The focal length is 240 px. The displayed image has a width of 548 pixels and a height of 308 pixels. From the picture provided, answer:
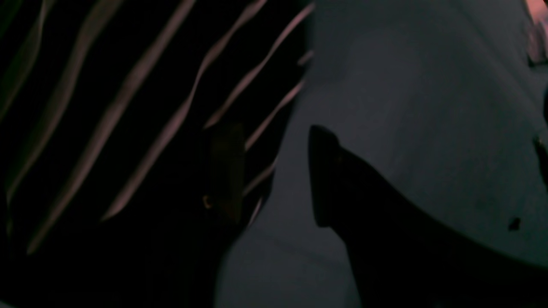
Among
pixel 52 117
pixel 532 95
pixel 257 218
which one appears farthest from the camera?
pixel 532 95

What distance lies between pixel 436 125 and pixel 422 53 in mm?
66

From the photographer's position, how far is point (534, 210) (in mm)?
288

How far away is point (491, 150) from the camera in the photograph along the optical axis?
0.244 metres

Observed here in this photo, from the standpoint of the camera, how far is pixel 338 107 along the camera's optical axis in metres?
0.179

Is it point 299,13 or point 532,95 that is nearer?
point 299,13

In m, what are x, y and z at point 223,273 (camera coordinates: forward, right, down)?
(0.174, -0.038, 0.089)

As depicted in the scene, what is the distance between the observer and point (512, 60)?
22.9cm

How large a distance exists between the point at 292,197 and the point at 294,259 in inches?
2.12

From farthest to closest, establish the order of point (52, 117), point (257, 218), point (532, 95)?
point (532, 95), point (257, 218), point (52, 117)

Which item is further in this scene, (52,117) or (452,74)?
(452,74)

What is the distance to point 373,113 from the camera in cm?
19.0

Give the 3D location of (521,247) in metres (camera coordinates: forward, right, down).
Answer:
(0.294, 0.316, 0.119)

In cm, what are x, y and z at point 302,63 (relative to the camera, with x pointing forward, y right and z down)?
(16.4, 1.9, -6.4)

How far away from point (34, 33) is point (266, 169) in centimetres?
14.8

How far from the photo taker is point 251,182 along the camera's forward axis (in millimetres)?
167

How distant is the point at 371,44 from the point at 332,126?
2.73 inches

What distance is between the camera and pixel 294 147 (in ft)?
0.568

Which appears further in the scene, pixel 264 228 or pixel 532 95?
pixel 532 95

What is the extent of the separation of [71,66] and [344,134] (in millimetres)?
176

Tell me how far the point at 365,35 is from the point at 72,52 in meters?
0.186

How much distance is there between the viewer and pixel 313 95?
6.72 inches

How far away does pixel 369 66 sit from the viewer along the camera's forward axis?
181mm
